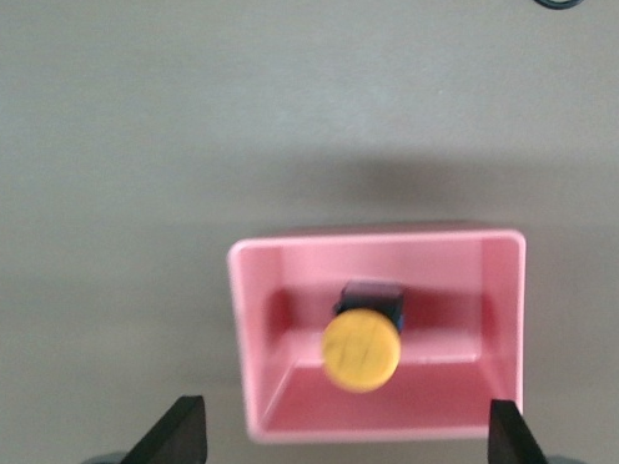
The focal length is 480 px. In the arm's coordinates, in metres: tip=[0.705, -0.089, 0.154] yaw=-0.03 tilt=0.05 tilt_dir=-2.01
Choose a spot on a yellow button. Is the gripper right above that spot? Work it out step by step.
Yellow button: pixel (362, 339)
Where the gripper would land: (362, 338)
Error right in the image: about 0.000 m
Error up in the image: about 0.000 m
Image right, in the arm's axes = (cos(yaw), sin(yaw)) = (cos(-0.03), sin(-0.03)) = (1.000, -0.030)
Image up, in the arm's axes = (-sin(yaw), cos(yaw)) = (0.030, 1.000)
Move = error right * image right + error up * image up = 0.000 * (1.000, -0.030) + 0.000 * (0.030, 1.000) = (0.000, 0.000) m
New position = tip + move = (0.705, -0.089) + (0.000, 0.000) = (0.705, -0.089) m
Distance to move = sqrt(0.000^2 + 0.000^2) = 0.000 m
Lined up (within 0.02 m)? 0.000 < 0.02, so yes
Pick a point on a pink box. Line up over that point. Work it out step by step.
Pink box: pixel (462, 277)
Where the gripper would land: (362, 338)
Error right in the image: about 0.060 m
Error up in the image: about 0.009 m
Image right, in the arm's axes = (cos(yaw), sin(yaw)) = (cos(-0.03), sin(-0.03)) = (1.000, -0.030)
Image up, in the arm's axes = (-sin(yaw), cos(yaw)) = (0.030, 1.000)
Move = error right * image right + error up * image up = 0.060 * (1.000, -0.030) + 0.009 * (0.030, 1.000) = (0.060, 0.007) m
New position = tip + move = (0.705, -0.089) + (0.060, 0.007) = (0.765, -0.082) m
Distance to move = sqrt(0.060^2 + 0.007^2) = 0.060 m
Lined up before the move (within 0.02 m)? 0.060 >= 0.02, so no
